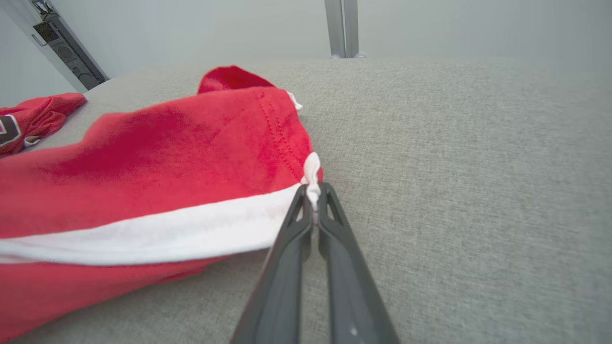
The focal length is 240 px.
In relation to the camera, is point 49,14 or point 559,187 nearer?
point 559,187

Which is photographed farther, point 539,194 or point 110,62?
point 110,62

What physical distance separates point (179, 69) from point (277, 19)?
0.332 m

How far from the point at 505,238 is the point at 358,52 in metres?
0.588

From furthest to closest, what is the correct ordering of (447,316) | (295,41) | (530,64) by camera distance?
(295,41) > (530,64) > (447,316)

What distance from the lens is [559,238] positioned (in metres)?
0.108

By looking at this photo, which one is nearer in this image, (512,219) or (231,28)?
(512,219)

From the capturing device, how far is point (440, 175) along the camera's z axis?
0.145 meters

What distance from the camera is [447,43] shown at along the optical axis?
0.513 metres

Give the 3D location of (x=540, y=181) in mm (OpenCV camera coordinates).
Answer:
(134, 6, 130)

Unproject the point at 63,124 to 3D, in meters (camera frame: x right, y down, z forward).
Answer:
(-0.353, -0.068, 0.330)

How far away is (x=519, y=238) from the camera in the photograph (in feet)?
0.369

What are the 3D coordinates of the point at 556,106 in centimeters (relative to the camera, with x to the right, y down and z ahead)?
(18.8, -4.9, 16.9)

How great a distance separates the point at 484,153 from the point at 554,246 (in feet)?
0.209

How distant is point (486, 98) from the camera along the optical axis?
18.9 cm

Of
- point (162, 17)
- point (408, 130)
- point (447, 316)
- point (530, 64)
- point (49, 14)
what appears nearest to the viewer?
point (447, 316)

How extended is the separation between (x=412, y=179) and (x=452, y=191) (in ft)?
0.073

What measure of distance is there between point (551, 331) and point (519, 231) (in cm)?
4.4

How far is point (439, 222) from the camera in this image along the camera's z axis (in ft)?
0.411

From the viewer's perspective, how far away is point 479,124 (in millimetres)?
169

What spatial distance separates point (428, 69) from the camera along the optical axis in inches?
9.41

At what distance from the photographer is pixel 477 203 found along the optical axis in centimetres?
12.8

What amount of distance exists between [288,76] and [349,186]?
18.6 centimetres
